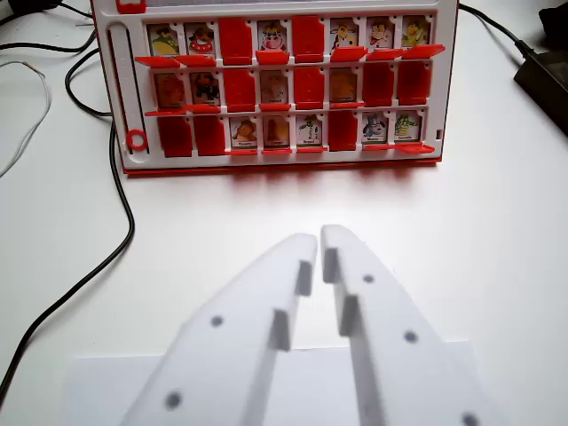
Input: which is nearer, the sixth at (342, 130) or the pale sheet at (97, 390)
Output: the pale sheet
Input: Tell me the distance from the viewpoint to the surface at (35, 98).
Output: 368 mm
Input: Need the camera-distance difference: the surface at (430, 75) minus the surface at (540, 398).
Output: 69 mm
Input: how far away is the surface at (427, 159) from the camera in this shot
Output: 303 mm
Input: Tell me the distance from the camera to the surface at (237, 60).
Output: 274 mm
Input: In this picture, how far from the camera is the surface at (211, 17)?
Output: 264 mm
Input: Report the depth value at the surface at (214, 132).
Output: 292 mm
